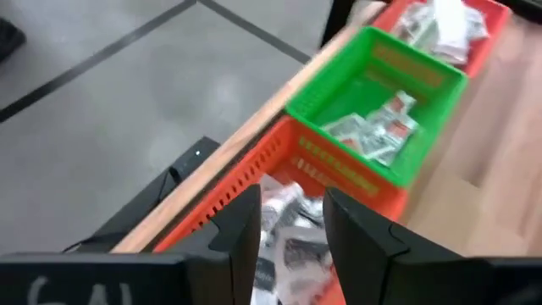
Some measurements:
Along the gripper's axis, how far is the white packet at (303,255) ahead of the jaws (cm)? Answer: 5.6
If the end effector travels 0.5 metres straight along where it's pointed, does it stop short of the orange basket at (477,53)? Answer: no
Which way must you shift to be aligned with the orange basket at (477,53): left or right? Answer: right
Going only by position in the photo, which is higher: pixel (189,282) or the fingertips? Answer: the fingertips
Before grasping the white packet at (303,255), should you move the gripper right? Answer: yes
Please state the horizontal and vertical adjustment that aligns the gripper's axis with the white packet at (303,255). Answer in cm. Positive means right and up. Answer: 1.1, -7.3
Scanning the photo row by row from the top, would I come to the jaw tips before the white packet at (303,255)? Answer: yes
